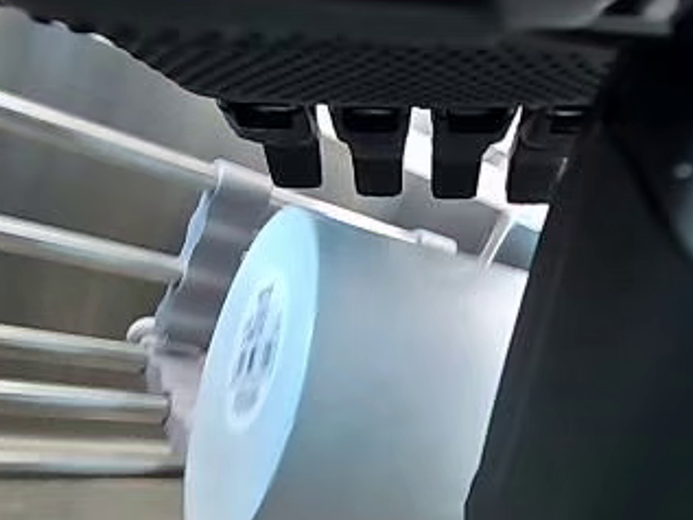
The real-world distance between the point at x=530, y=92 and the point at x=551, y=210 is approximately 2 centimeters.
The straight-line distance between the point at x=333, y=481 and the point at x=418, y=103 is 6 centimeters.
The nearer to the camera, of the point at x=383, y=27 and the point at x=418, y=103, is the point at x=383, y=27.
